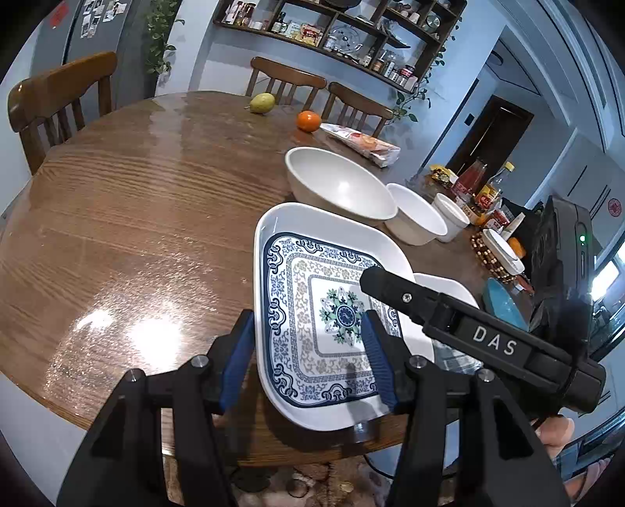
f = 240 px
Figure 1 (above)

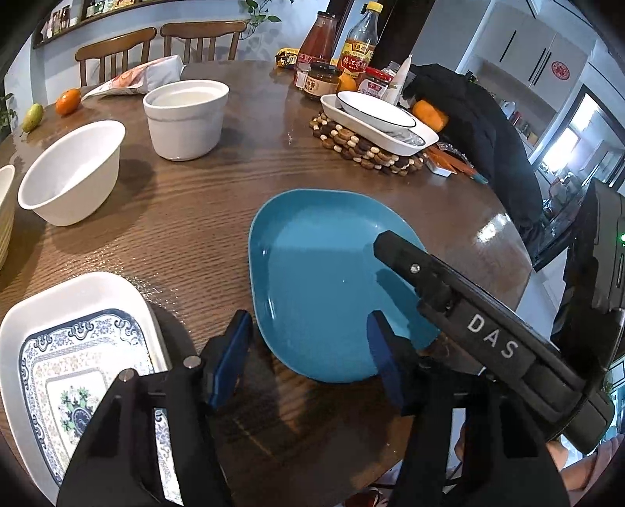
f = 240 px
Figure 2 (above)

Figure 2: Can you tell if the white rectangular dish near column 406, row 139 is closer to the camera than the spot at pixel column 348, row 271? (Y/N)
N
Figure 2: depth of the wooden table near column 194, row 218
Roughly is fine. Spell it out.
sixteen centimetres
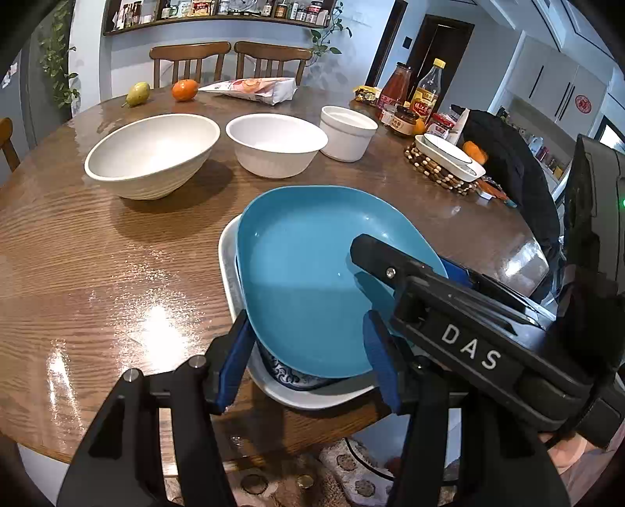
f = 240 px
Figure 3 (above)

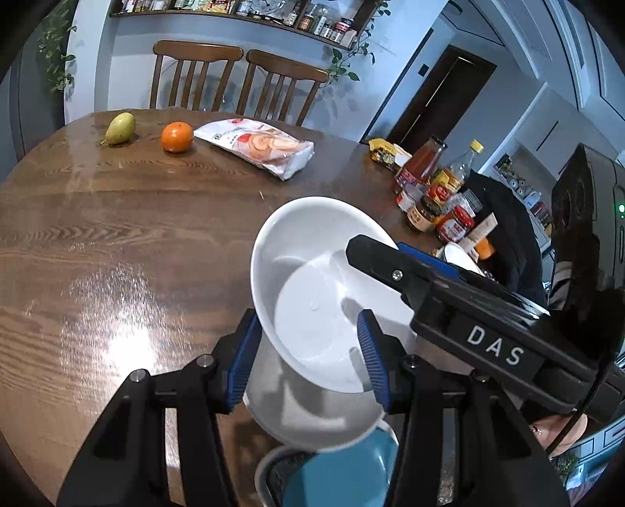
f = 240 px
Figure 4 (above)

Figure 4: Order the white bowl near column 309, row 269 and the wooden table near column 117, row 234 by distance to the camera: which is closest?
the white bowl
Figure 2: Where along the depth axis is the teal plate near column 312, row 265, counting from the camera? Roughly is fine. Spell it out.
sixteen centimetres
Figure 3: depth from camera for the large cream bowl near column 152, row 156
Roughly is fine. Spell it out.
twenty-one centimetres
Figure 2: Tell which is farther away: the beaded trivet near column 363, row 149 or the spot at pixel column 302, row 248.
the beaded trivet near column 363, row 149
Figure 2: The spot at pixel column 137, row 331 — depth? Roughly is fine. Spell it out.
ten centimetres
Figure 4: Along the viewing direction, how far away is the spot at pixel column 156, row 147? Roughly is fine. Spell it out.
thirty-three centimetres
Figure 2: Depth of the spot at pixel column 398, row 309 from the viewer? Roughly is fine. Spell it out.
fifteen centimetres
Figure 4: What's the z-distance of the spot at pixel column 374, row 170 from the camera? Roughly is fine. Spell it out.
sixty-one centimetres
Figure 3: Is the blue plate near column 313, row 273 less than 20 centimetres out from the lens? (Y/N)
Y
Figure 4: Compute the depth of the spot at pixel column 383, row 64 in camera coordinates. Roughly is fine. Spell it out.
one hundred six centimetres
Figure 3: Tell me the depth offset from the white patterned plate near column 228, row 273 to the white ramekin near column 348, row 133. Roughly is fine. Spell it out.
fourteen centimetres
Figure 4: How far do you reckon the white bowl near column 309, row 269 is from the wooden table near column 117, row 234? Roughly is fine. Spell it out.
twenty-four centimetres
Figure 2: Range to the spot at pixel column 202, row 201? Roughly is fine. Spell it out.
seventeen centimetres
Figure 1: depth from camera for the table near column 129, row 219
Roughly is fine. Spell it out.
seventeen centimetres
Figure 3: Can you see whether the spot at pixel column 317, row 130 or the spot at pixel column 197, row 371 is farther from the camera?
the spot at pixel column 317, row 130
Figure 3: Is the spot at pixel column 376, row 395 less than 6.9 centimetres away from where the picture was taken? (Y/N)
N
